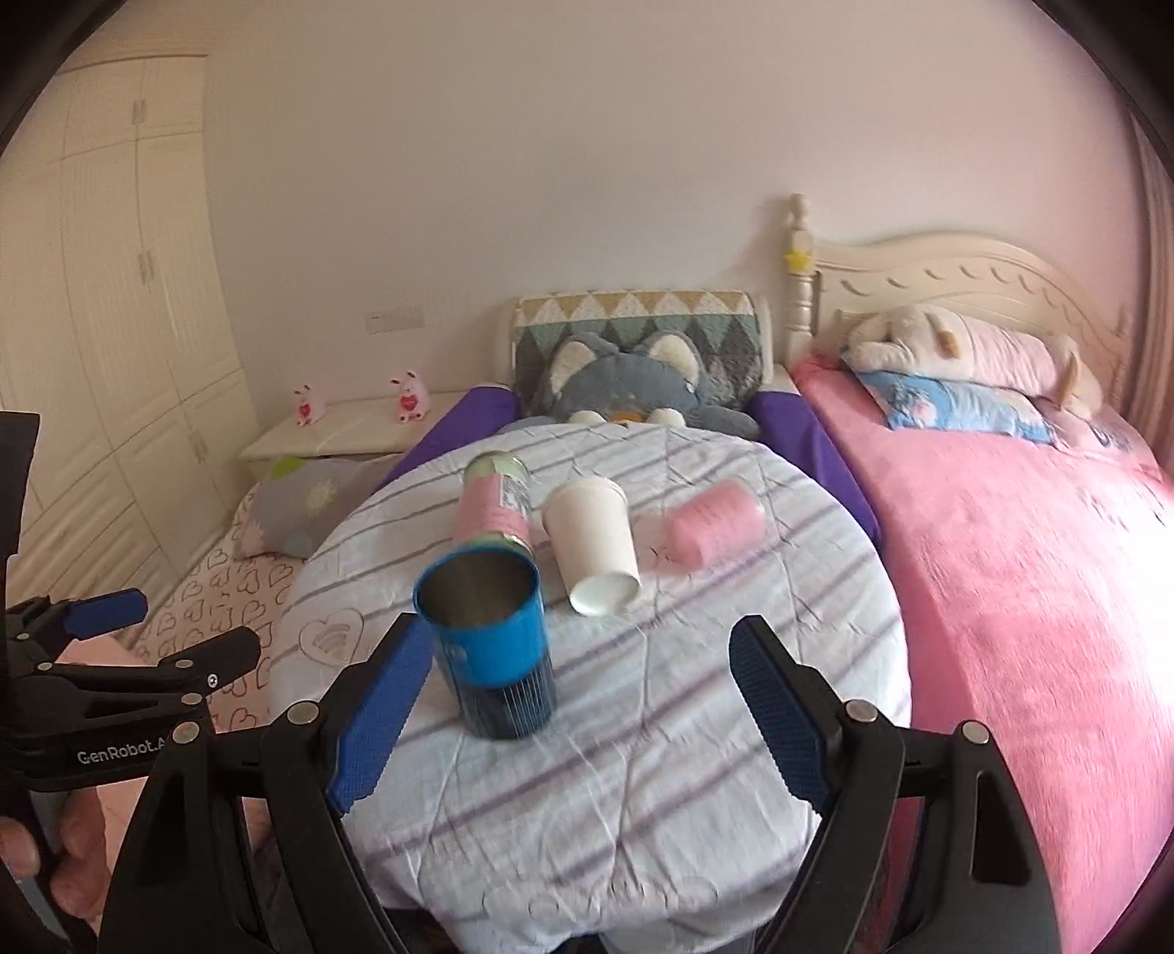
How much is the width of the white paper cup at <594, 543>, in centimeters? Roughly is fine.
Close to 6 cm.
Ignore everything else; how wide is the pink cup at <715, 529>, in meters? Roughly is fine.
It's about 0.06 m across.
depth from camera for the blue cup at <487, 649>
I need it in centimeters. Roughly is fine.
20 cm from the camera.
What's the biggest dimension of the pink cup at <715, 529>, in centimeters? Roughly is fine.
I make the pink cup at <715, 529> about 9 cm.
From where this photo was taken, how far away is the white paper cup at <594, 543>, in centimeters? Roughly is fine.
Close to 33 cm.
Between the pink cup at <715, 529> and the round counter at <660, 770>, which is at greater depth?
The pink cup lies farther out.
